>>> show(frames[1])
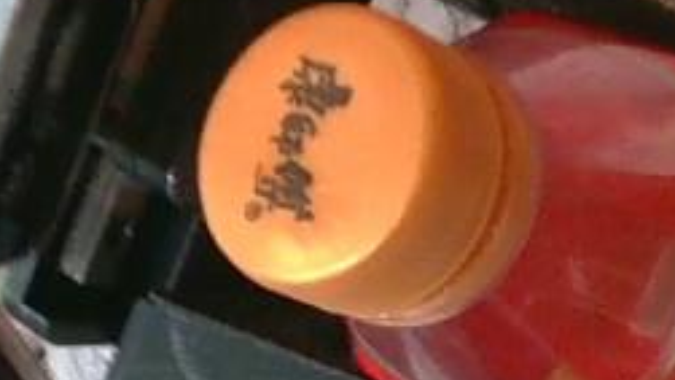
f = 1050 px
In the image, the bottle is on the right.
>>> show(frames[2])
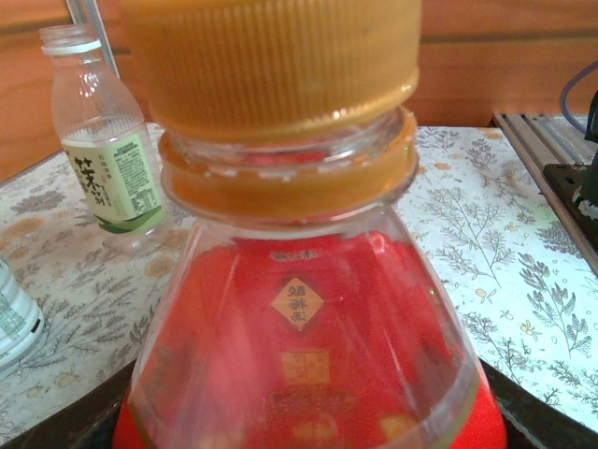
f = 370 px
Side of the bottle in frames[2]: left.
